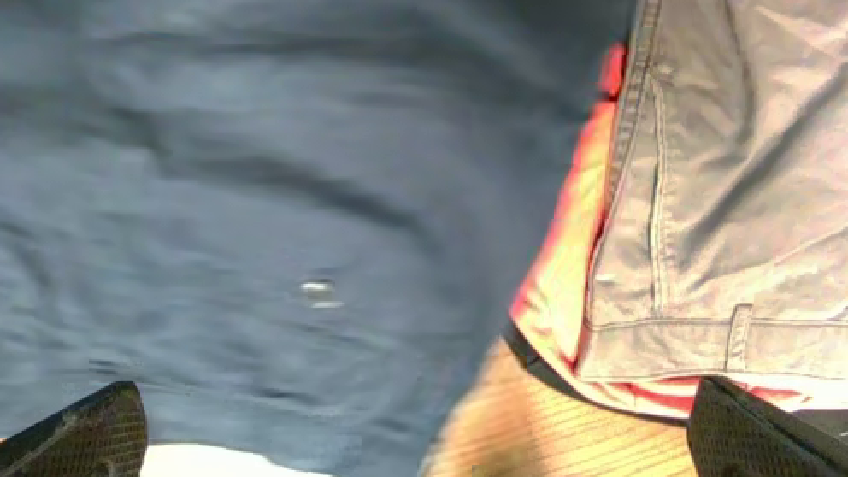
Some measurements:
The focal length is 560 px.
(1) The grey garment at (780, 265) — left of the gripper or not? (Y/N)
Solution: N
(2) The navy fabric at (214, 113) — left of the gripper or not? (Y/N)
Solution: Y
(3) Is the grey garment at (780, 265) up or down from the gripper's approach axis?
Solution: down
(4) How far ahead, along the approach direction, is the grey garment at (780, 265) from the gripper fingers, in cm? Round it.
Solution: 20 cm
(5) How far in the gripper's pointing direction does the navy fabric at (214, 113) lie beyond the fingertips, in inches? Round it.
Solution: 9 in
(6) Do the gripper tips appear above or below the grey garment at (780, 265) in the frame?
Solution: below
